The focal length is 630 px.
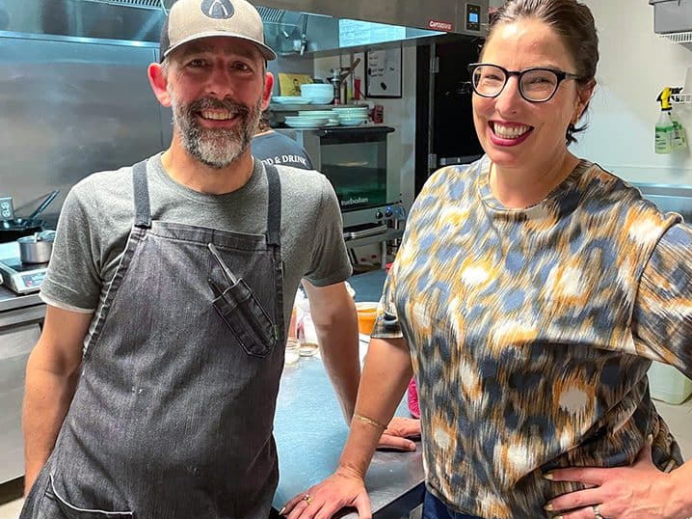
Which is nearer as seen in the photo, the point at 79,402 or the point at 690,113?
the point at 79,402

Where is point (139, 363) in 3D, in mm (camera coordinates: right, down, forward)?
(-311, 156, 952)

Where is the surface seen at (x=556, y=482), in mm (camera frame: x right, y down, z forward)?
(305, 323, 919)

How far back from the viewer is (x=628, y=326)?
0.86 meters

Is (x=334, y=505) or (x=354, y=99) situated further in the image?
(x=354, y=99)

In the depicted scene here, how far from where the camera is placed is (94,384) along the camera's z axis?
985 mm

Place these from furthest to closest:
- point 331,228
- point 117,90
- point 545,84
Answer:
point 117,90
point 331,228
point 545,84

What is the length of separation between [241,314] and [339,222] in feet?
0.93

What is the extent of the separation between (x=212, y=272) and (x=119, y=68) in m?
2.43

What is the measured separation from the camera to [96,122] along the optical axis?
9.89 feet

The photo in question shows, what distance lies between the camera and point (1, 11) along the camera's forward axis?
2.57 m

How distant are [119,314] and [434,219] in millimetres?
536

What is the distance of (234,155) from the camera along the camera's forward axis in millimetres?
996

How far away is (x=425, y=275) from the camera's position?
104 centimetres

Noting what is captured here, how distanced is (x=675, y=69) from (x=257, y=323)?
3.55 m

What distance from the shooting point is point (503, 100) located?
93cm

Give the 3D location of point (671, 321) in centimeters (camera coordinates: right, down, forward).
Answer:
(42, 8, 82)

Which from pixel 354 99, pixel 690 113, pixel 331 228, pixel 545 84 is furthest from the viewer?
pixel 354 99

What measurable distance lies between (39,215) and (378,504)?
7.83 feet

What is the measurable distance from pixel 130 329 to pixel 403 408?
2.24 ft

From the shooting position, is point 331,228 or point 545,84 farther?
point 331,228

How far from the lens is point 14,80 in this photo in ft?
8.97

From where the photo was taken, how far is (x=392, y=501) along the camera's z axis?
3.56ft
